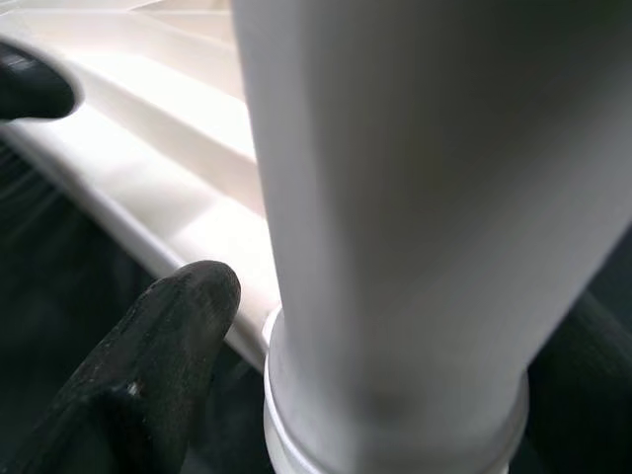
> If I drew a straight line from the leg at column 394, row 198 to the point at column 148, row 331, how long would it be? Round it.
Approximately 2 inches
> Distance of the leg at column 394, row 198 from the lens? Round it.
Approximately 2 inches
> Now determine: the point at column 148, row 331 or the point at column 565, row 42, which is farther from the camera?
The point at column 148, row 331
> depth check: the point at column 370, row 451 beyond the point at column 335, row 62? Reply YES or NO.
YES
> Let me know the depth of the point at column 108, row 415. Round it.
Approximately 2 inches
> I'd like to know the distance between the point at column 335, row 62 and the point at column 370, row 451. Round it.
Approximately 2 inches
